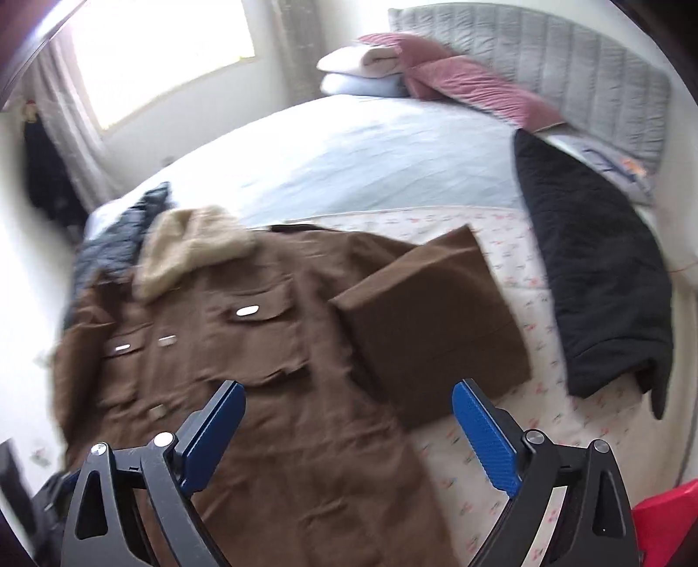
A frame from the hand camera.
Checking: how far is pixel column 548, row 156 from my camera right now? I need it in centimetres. Maybe 41.4 cm.
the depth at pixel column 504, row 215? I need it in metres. 0.440 m.
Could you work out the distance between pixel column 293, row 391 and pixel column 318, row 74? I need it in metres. The distance is about 2.613 m.
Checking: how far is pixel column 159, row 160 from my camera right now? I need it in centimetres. I'd say 154.1 cm.
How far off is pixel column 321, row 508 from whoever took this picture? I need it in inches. I'd estimate 8.2 in.
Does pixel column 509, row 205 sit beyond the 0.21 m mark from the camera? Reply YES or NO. YES
